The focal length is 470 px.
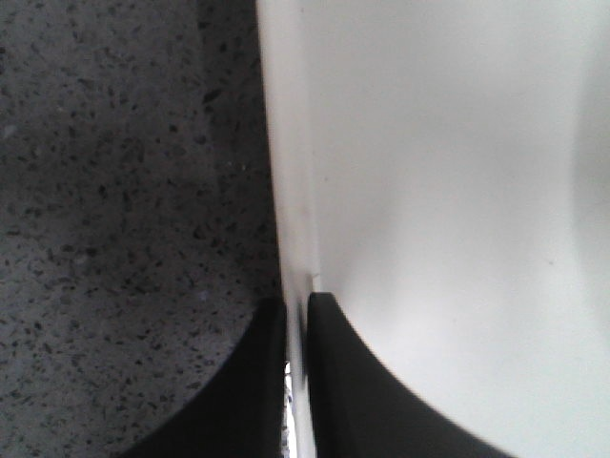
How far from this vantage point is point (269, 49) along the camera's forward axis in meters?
0.12

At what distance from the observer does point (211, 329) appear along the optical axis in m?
0.13

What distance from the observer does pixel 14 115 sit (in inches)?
4.87

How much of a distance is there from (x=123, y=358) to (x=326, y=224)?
0.07 m

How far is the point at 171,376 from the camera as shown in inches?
5.34

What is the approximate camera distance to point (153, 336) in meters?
0.13

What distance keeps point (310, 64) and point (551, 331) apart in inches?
3.80

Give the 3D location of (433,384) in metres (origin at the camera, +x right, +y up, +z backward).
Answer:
(0.038, -0.049, -0.133)

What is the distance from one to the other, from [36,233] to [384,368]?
0.10 meters

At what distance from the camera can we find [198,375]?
0.14 meters

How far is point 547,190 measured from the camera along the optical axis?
0.405 ft

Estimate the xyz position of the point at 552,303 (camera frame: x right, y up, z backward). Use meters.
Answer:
(0.069, -0.026, -0.129)

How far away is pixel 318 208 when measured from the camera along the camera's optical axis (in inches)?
4.85

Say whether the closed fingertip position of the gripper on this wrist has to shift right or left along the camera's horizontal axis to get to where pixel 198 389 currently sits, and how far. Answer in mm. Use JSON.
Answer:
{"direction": "left", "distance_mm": 28}

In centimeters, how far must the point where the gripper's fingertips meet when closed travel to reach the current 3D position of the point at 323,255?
1.9

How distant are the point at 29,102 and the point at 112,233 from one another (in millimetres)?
40

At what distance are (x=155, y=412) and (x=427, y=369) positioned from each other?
0.08 meters

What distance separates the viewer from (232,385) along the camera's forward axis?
3.03 inches

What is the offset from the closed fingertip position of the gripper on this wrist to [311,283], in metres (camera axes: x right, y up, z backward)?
(0.004, 0.009, -0.007)

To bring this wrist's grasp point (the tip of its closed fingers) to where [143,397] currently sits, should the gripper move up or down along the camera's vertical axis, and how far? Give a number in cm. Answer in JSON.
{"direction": "down", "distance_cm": 2.5}

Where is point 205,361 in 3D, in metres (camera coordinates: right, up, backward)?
(-0.025, -0.044, -0.135)

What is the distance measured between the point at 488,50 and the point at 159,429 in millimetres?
109
